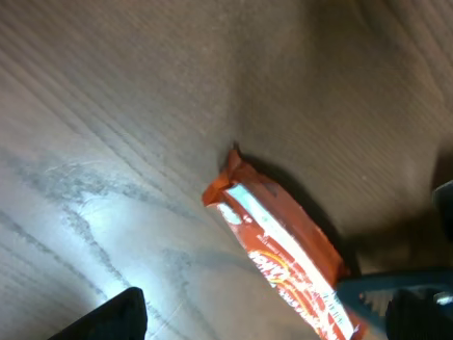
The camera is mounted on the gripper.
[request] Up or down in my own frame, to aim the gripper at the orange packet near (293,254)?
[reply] down
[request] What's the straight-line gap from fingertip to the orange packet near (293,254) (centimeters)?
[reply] ~13.2 cm
